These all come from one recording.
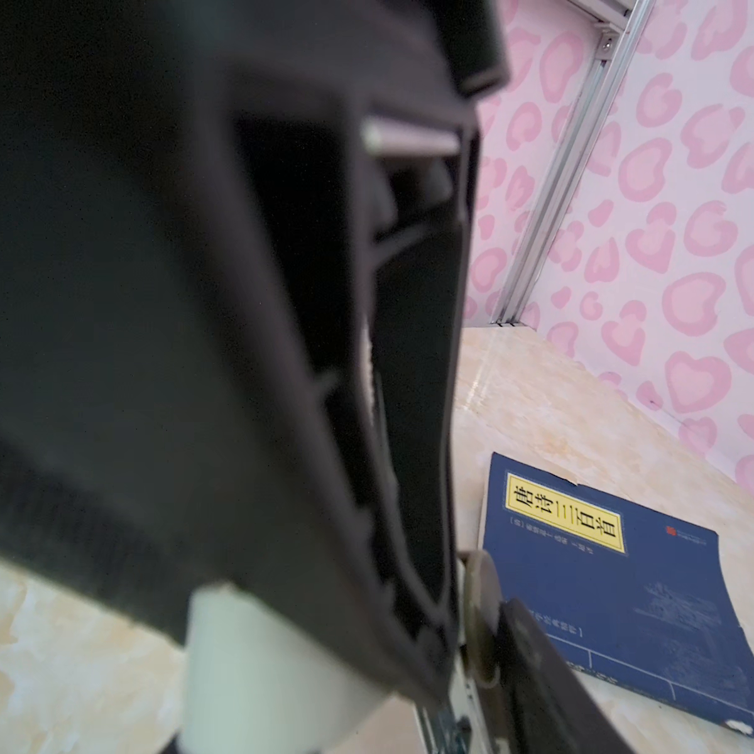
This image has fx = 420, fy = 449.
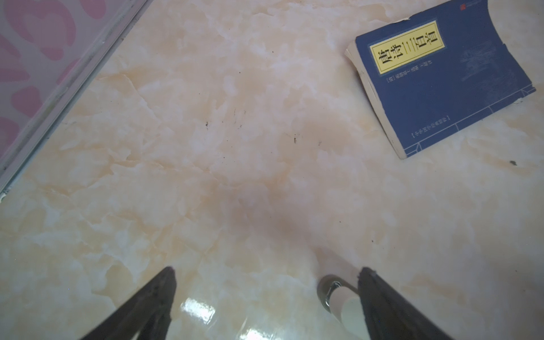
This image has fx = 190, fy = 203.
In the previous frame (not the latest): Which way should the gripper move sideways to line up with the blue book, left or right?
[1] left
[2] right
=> 2
